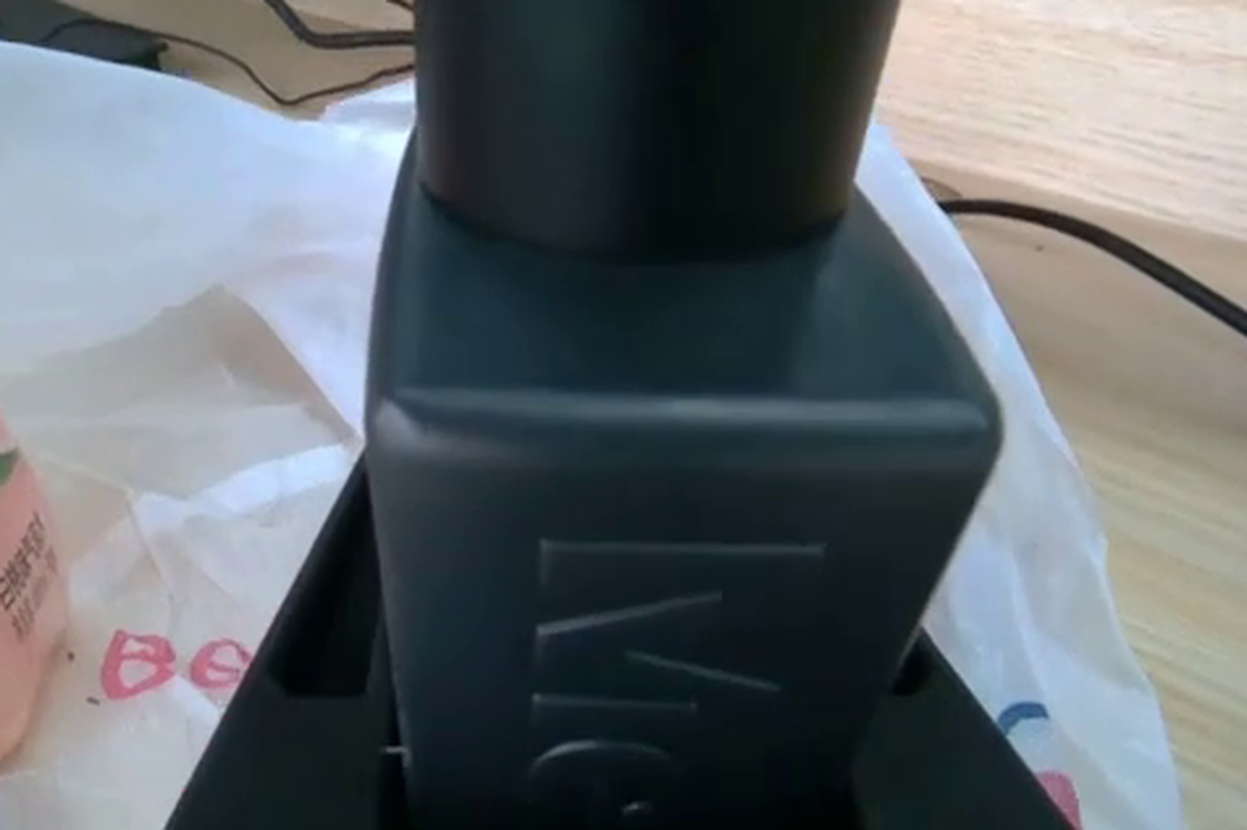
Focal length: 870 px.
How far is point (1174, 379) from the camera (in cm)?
24.9
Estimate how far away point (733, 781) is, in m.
0.070
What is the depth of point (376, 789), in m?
0.072
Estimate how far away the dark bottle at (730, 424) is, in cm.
5.1
